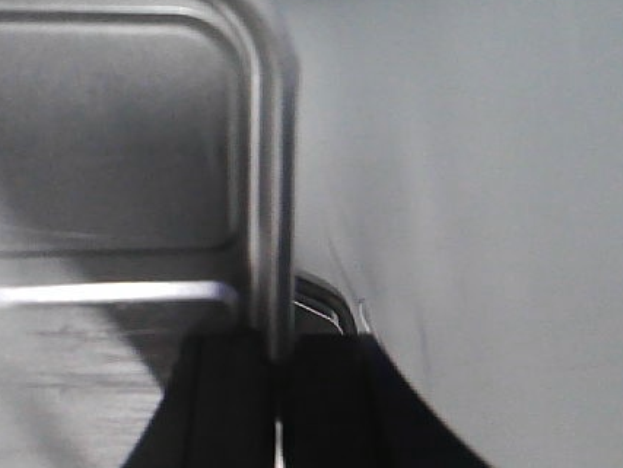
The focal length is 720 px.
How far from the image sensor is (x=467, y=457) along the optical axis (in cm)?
8.0

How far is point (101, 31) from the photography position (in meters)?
0.11

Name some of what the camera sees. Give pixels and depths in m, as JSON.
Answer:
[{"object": "tray", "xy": [22, 142], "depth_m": 0.112}]

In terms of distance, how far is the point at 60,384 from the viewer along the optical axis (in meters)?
0.14

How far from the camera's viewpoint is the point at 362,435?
0.09 m

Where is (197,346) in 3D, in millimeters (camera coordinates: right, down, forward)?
(-16, 16, 103)

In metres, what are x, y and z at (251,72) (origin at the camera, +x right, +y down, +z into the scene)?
(-0.009, -0.025, 0.109)

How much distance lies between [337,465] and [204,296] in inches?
1.87

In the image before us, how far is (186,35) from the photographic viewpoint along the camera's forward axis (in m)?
0.11

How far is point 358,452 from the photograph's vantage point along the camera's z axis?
0.281ft

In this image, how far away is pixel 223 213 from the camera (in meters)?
0.12

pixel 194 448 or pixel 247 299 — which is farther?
pixel 247 299

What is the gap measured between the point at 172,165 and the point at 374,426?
0.173 ft

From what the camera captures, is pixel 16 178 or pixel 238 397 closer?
pixel 238 397

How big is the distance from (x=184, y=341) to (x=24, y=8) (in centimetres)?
5.4

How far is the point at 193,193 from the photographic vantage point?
0.12 metres

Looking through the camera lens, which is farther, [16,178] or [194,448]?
[16,178]
